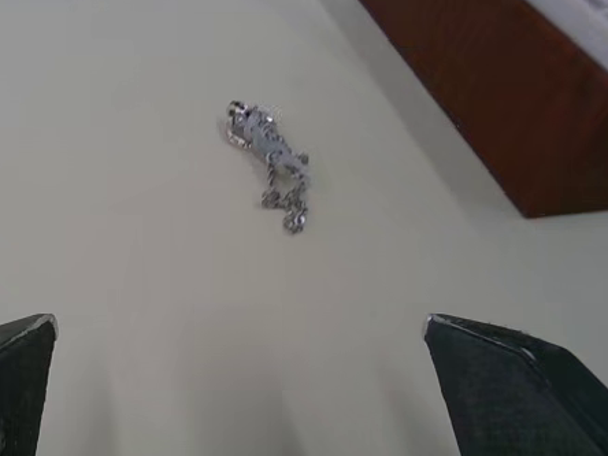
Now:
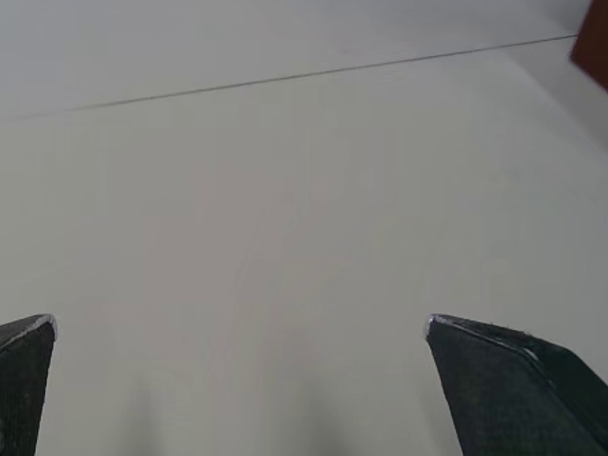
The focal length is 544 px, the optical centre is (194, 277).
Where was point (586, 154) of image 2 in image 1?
[354, 74]
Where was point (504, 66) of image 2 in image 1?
out of view
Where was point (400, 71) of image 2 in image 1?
out of view
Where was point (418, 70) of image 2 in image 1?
out of view
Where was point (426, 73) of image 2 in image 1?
out of view
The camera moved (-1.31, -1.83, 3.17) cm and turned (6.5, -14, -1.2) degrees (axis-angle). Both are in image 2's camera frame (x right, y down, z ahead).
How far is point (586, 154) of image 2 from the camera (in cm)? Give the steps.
Same point in image 1: (354, 74)
Lens distortion: too large to triangulate
Depth by eye ~ 20.3 cm
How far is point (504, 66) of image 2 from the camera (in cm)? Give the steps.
Same point in image 1: out of view, so can't triangulate
Depth by eye ~ 25.6 cm
